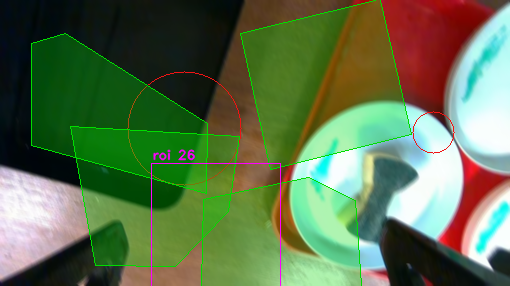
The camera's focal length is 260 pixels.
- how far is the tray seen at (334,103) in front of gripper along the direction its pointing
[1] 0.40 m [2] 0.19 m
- 2
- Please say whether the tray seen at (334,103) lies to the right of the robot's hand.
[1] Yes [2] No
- 1
